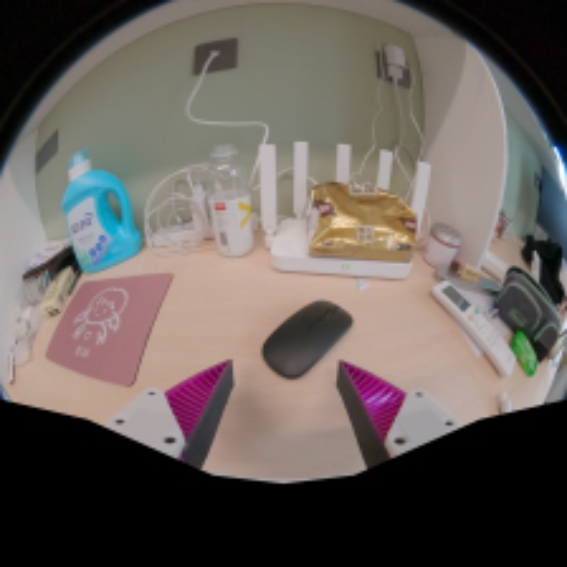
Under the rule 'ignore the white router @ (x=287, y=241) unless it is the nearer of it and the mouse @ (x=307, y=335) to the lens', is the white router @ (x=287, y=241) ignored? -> Yes
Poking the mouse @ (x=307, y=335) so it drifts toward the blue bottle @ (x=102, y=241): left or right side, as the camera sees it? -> Right
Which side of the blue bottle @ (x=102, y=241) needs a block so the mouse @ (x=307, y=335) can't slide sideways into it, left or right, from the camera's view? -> Right
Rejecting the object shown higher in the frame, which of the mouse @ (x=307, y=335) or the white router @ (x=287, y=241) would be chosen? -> The mouse
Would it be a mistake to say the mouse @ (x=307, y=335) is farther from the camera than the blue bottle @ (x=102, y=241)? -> Yes
